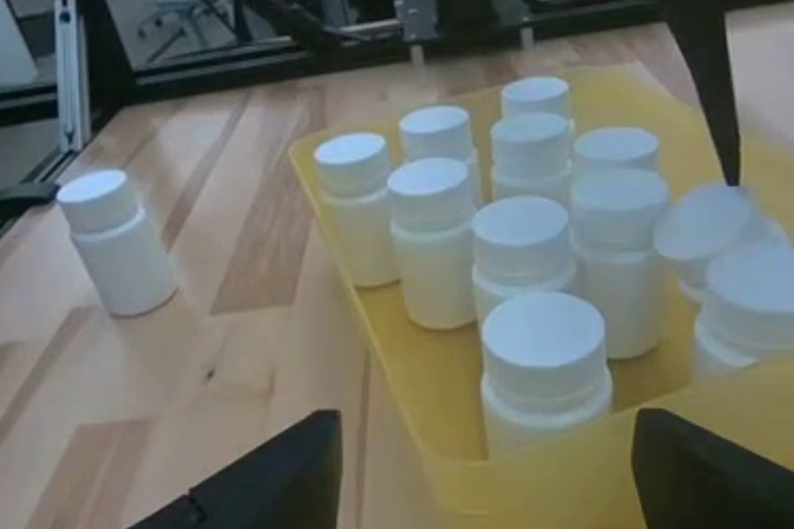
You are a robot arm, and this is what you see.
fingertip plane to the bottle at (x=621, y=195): 16.1 centimeters
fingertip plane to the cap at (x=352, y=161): 23.0 centimeters
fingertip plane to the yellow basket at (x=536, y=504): 6.4 centimeters
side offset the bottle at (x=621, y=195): 6.2 centimeters to the right
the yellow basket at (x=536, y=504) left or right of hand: right
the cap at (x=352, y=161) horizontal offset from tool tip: 4.5 centimeters to the left
